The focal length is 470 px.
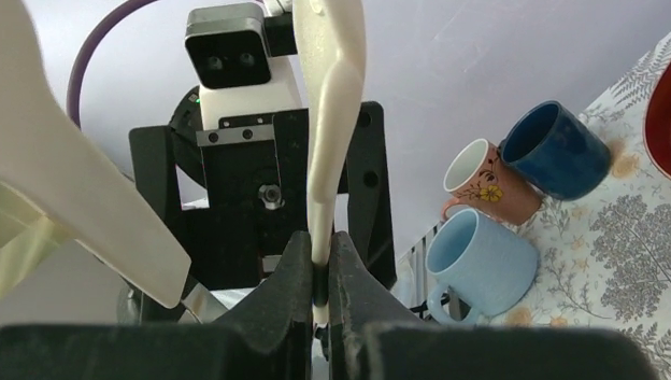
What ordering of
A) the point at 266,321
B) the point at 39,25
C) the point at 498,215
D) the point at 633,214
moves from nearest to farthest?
the point at 266,321 → the point at 633,214 → the point at 498,215 → the point at 39,25

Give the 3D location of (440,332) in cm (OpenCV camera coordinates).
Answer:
(0.8, 1.0, 3.4)

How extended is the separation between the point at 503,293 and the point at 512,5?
38.5 cm

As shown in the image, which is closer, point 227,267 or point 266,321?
point 266,321

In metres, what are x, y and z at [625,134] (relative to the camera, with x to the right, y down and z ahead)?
(0.329, -0.064, 0.530)

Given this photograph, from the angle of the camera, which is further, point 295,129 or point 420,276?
point 420,276

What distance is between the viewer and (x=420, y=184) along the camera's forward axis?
786 millimetres

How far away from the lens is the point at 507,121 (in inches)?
27.92

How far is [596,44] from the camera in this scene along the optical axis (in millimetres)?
637

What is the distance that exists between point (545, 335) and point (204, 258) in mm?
256

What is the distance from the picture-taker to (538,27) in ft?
2.093

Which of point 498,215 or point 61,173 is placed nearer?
point 61,173

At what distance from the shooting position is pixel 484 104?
702mm

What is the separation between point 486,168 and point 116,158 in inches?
26.70

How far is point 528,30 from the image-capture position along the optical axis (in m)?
0.642

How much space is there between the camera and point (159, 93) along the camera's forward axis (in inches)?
31.04

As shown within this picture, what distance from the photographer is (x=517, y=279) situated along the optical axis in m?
0.511

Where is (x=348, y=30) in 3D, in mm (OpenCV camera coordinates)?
(3, -31, 91)

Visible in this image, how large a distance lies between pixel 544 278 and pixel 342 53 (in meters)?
0.485

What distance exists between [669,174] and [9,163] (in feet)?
1.549

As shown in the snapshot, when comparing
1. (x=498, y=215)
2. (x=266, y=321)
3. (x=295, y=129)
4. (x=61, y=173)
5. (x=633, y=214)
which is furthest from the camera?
(x=498, y=215)

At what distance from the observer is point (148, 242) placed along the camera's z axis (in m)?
0.137

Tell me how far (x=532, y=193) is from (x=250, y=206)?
42.9cm
